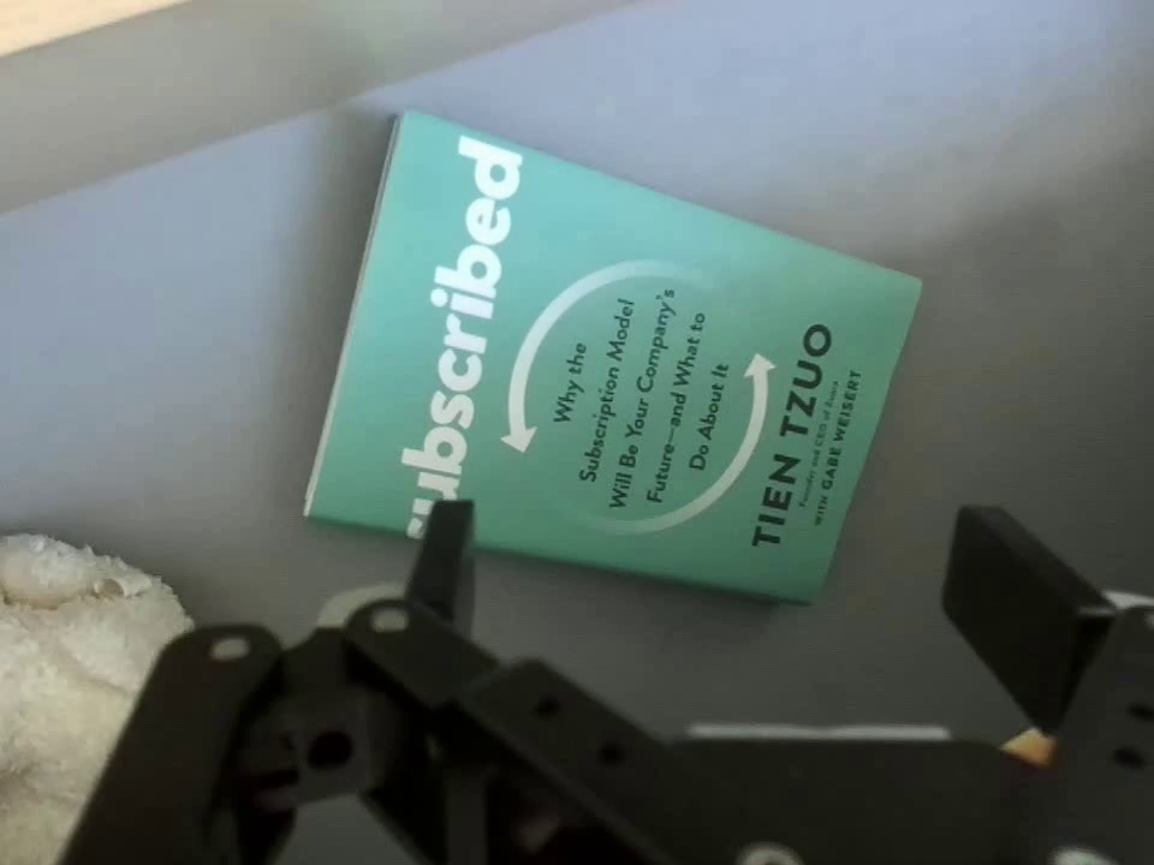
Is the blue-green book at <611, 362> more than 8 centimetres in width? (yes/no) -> yes
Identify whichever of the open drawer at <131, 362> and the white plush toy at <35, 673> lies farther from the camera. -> the open drawer
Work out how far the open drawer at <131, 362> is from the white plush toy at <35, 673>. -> roughly 116 millimetres
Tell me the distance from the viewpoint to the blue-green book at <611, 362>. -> roughly 365 millimetres
